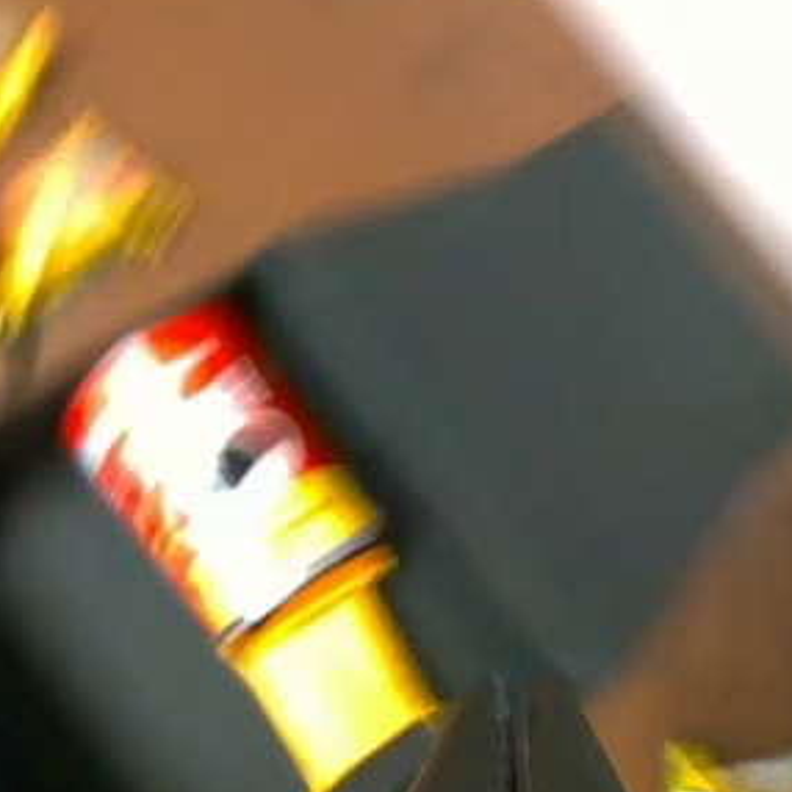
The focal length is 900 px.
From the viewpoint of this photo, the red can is 296 millimeters away.
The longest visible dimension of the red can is 98 millimeters.
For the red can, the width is 70 millimeters.
